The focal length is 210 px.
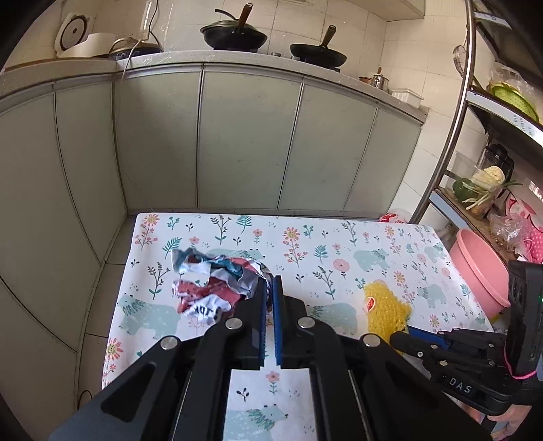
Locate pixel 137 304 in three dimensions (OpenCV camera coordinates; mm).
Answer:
(-124, 68, 156)

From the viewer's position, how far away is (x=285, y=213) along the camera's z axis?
3.663ft

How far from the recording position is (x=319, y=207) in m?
1.133

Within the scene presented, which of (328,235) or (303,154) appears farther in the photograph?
(303,154)

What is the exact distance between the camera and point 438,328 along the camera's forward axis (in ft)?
0.602

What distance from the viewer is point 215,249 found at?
0.232 metres

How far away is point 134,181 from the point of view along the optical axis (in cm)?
80.4

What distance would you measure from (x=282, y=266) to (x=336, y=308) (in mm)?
75

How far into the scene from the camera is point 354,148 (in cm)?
92.6

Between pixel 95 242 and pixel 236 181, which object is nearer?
pixel 95 242

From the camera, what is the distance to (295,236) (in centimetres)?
26.9

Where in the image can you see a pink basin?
[475, 271]

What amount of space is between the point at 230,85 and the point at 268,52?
0.673 meters

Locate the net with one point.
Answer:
[385, 305]

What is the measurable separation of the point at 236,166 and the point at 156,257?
0.751 metres

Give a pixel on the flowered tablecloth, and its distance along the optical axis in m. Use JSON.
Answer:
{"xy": [339, 244], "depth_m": 0.276}

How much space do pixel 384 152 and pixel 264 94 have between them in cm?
69.9

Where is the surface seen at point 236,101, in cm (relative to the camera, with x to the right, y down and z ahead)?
(-13.7, -50.5, 69.9)

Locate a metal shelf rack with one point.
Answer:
(462, 107)

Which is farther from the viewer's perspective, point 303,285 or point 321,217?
point 321,217

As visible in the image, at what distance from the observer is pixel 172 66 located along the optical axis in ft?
1.765
